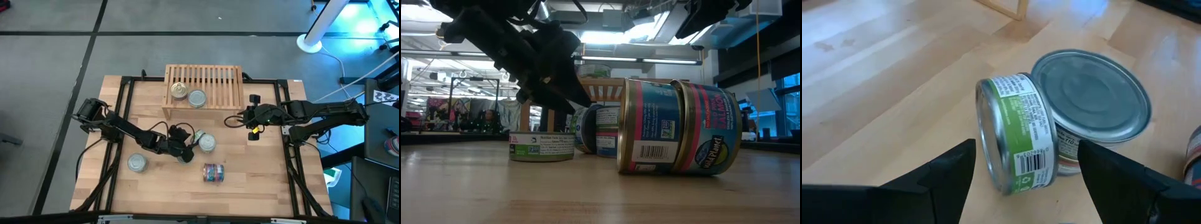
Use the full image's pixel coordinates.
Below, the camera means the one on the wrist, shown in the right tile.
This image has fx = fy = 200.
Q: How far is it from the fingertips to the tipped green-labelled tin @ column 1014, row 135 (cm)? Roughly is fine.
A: It measures 1 centimetre.
